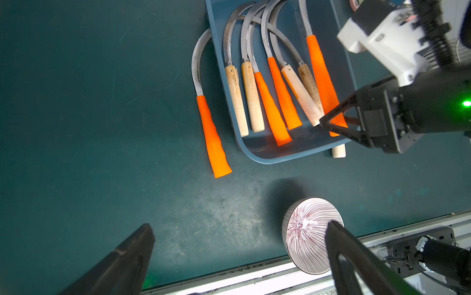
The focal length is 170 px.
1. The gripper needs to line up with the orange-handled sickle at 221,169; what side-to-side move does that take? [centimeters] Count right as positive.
-2.1
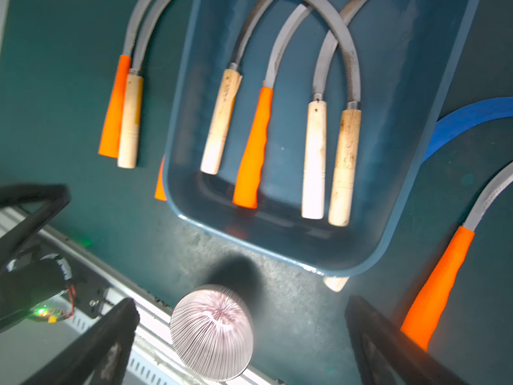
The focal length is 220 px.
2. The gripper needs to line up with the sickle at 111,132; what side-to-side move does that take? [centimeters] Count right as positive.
-19.1
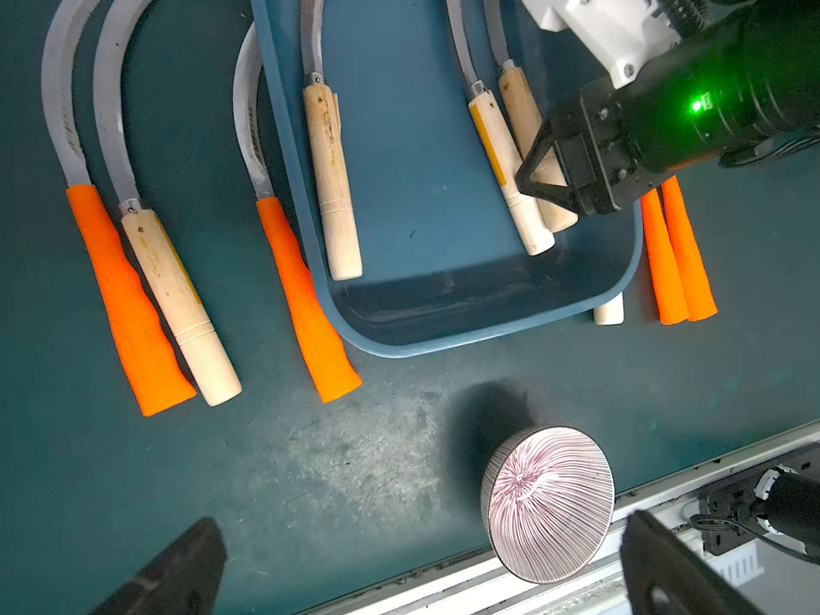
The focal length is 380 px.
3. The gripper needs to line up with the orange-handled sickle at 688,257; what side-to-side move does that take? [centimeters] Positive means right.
+27.0
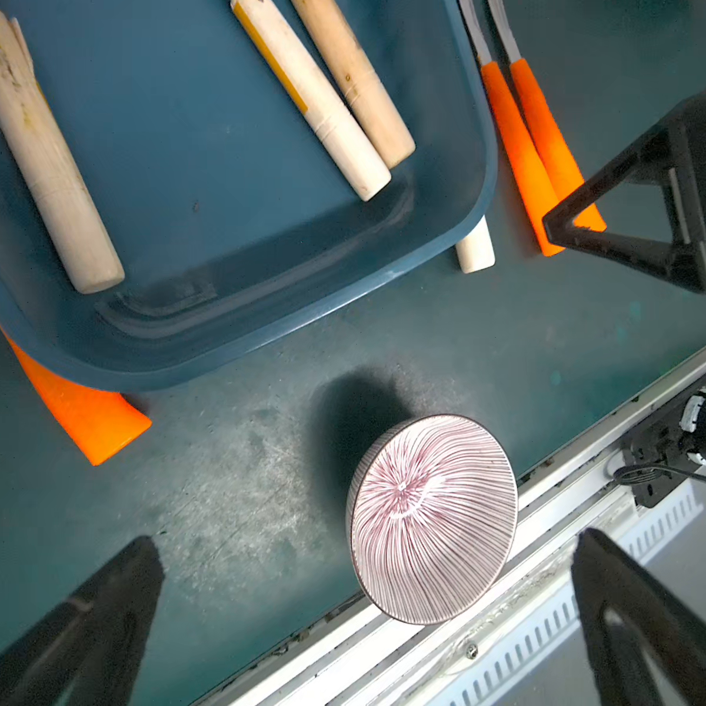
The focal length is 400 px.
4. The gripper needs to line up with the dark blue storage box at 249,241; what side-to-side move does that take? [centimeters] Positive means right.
-6.3
